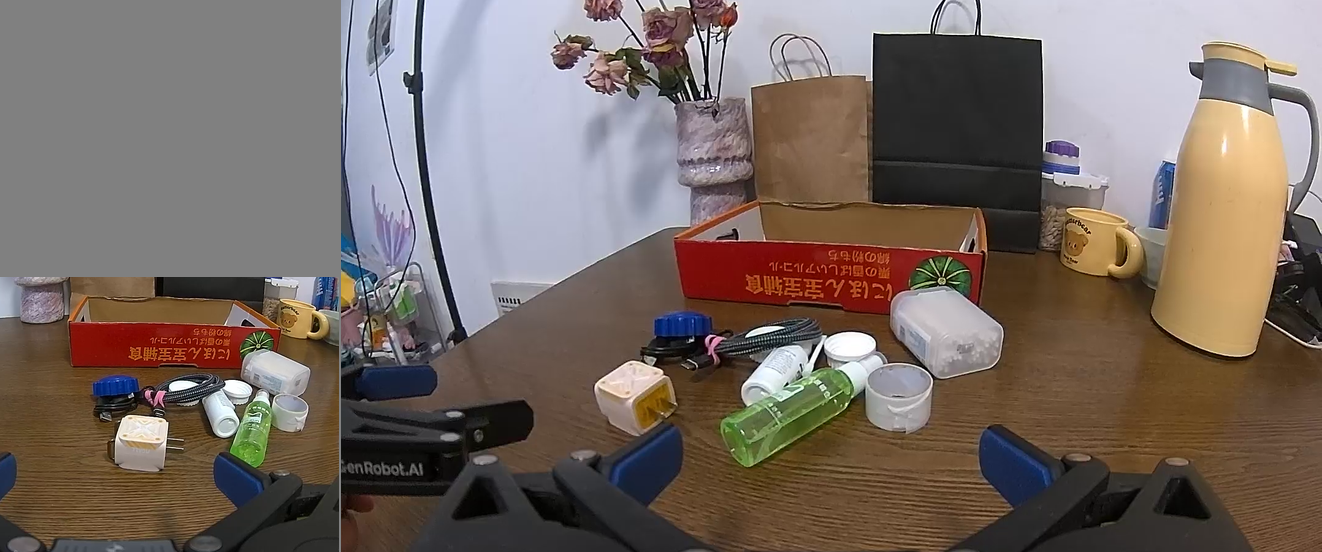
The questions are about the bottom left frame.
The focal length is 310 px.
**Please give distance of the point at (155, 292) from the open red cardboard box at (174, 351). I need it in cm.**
around 33.1 centimetres

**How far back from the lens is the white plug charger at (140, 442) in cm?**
around 25.5 centimetres

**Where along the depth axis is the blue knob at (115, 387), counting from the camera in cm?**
around 34.1 centimetres

